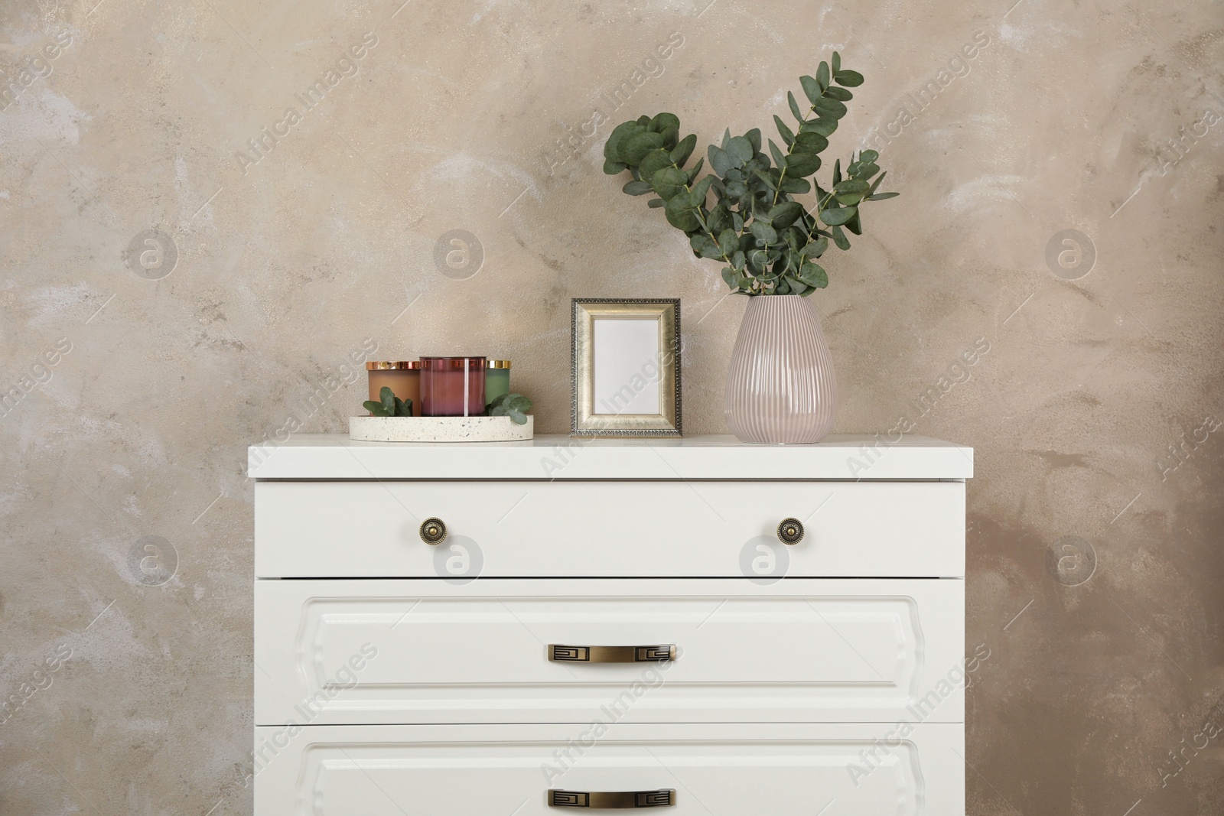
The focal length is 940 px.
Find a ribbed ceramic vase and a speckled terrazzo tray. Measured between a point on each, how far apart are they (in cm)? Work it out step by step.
Ribbed ceramic vase: at (781, 373), depth ≈ 111.8 cm
Speckled terrazzo tray: at (440, 427), depth ≈ 112.6 cm
Offset in the image plane ≈ 41.3 cm
Depth offset = 112.6 - 111.8 = 0.8 cm
Total distance = √(offset in the image plane² + depth offset²) = √(41.3² + 0.8²) = 41.3 cm
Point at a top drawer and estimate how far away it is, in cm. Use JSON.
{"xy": [607, 530], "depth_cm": 103.9}
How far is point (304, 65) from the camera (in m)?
1.34
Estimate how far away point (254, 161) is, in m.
1.33
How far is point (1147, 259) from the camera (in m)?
1.35
